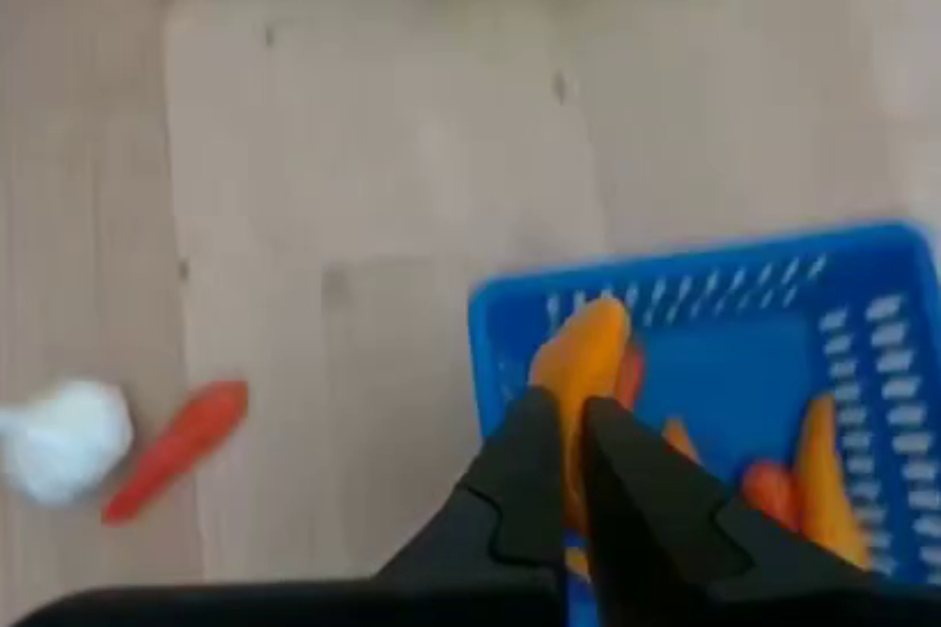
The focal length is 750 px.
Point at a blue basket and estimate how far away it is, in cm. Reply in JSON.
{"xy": [783, 320], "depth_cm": 22.8}
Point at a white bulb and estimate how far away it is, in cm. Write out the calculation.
Pixel: (63, 435)
Opposite edges: (44, 395), (73, 499)
Apparent span = √((73 - 44)² + (499 - 395)²) = 108 px
True span ≈ 3.2 cm
Distance = focal length · true span / apparent span = 750 · 3.2 / 108 = 22.2 cm
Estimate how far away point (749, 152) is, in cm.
24.1
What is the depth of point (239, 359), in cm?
24.0
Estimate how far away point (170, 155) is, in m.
0.251
